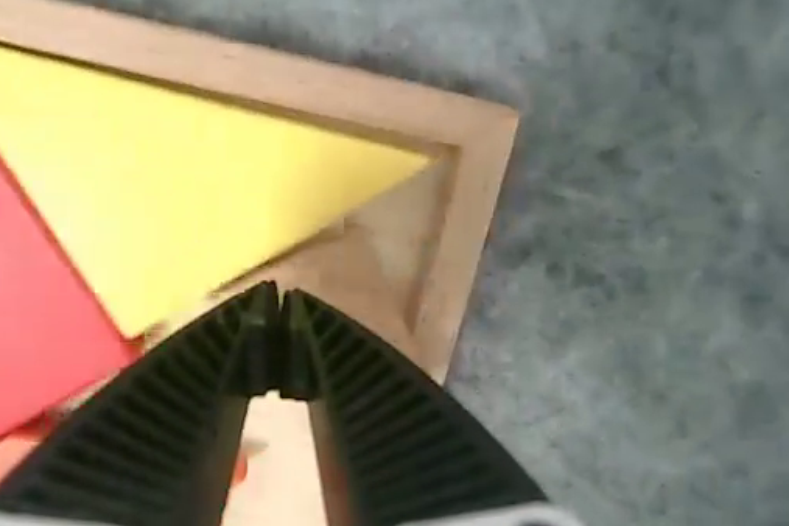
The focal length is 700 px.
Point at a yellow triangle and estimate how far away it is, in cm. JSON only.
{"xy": [168, 192], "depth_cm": 13.7}
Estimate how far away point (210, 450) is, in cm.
9.1
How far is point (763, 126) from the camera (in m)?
0.142
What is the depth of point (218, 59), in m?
0.134
